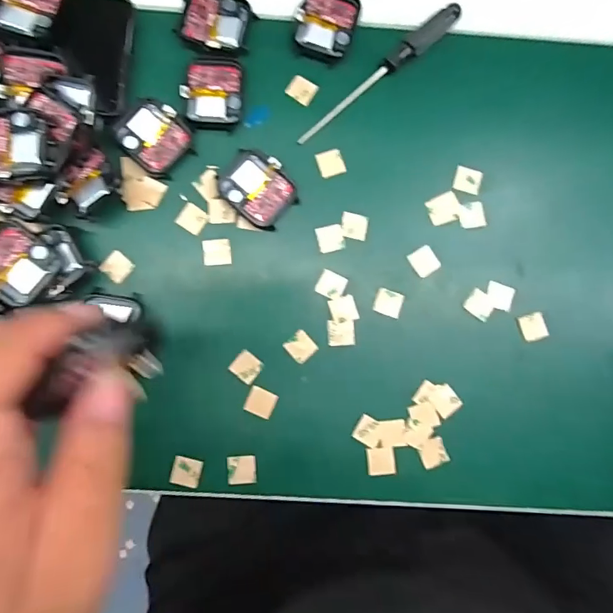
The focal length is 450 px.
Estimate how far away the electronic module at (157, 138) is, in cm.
27.8
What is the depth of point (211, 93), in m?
0.28
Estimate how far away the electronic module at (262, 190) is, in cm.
27.7
